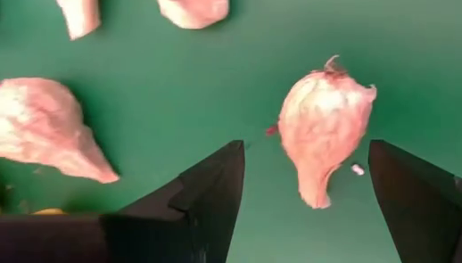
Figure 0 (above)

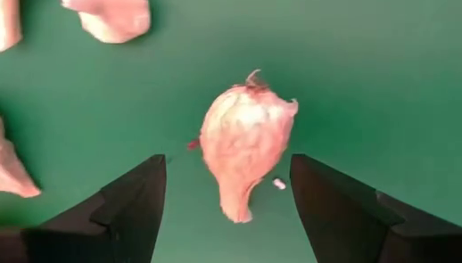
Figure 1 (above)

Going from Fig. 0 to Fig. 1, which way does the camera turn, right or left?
right
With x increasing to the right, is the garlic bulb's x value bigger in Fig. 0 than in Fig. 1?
yes
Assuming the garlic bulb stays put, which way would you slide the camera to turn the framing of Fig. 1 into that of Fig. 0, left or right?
left
